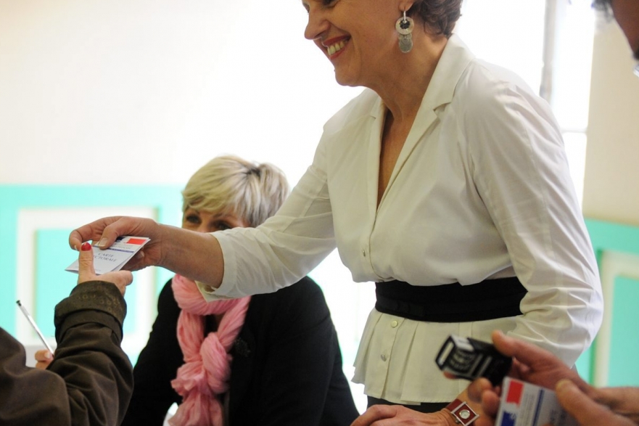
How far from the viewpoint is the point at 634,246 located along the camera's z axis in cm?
447

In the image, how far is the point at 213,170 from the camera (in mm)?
2884

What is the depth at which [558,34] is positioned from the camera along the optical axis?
5.13m

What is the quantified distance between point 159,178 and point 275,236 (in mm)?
2888

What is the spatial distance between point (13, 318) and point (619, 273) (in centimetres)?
267

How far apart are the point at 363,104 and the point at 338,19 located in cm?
26

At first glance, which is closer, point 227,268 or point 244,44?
point 227,268

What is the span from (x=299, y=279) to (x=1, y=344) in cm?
121

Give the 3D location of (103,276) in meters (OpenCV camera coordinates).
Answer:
(-0.35, 0.10, 1.75)

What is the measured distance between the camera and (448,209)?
1.95m

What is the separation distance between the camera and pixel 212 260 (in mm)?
2306

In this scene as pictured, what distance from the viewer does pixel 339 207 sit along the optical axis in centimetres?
219

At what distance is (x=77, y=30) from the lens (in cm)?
496

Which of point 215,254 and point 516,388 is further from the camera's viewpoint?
point 215,254

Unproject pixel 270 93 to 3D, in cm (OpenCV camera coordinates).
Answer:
(-25, -59, 541)

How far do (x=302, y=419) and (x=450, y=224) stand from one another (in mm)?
877

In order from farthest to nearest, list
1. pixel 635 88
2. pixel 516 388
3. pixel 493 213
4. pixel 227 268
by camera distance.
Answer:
pixel 635 88, pixel 227 268, pixel 493 213, pixel 516 388

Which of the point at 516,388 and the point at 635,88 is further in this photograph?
the point at 635,88

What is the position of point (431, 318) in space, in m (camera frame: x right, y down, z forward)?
(0.20, 0.19, 1.97)

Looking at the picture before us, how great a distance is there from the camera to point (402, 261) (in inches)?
77.5

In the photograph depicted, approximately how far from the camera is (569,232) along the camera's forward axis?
1.90 meters

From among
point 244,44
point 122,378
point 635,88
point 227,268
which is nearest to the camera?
point 122,378

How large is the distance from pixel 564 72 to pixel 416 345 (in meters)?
3.42
